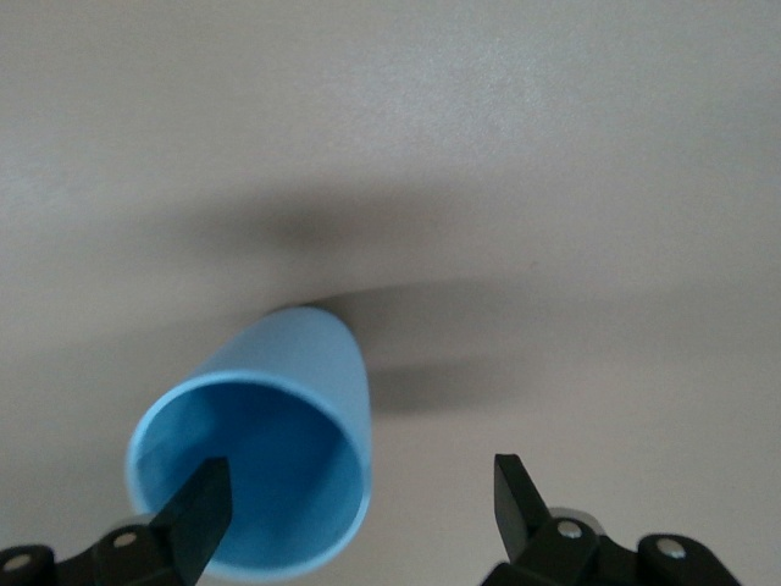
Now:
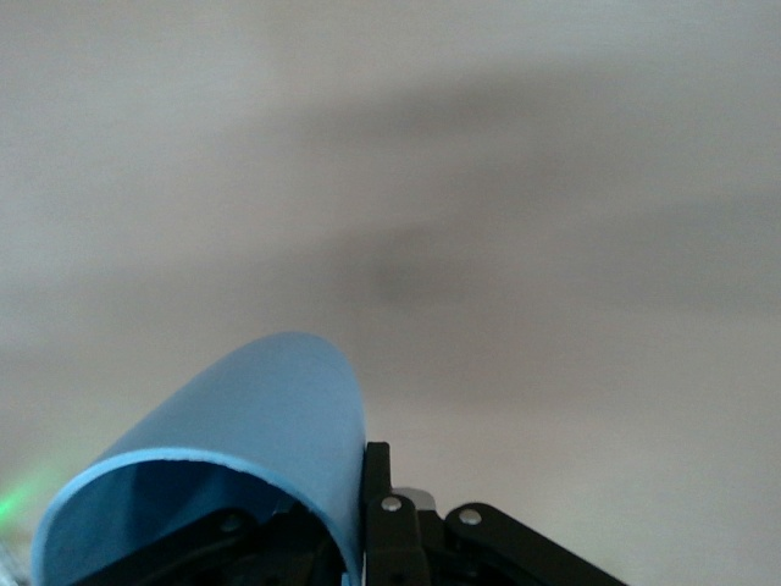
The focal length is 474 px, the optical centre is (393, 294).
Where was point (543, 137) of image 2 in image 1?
[204, 256]
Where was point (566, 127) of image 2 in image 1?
[228, 245]
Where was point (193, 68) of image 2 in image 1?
out of view
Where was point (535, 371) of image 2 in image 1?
hidden
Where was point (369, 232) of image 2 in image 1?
[8, 380]
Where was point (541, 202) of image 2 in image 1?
[217, 330]
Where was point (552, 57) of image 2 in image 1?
[195, 168]
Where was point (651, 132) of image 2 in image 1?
[319, 249]
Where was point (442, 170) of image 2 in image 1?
[91, 297]
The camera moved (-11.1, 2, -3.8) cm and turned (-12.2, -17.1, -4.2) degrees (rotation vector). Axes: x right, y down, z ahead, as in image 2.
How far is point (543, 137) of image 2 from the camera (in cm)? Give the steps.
In image 1: (204, 256)
Lens distortion: small
Without the rotation = (204, 256) rotated by (12.2, 17.1, 4.2) degrees = (357, 148)
Shift in x = 357 - 543 = -186 px
Pixels from centre = 357 - 393 = -36 px
Depth = (focal length * move right - pixels from centre * move ahead) / shift = (474 * (-11.1) - (-36) * (-3.8)) / (-186) = (-5261.4 - 136.8) / (-186) = -5398.2 / (-186) = 29.0 cm
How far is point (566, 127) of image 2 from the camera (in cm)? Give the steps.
In image 1: (228, 245)
Lens distortion: small
Without the rotation = (228, 245) rotated by (12.2, 17.1, 4.2) degrees = (380, 137)
Shift in x = 380 - 566 = -186 px
Pixels from centre = 380 - 393 = -13 px
Depth = (focal length * move right - pixels from centre * move ahead) / shift = (474 * (-11.1) - (-13) * (-3.8)) / (-186) = (-5261.4 - 49.4) / (-186) = -5310.8 / (-186) = 28.6 cm
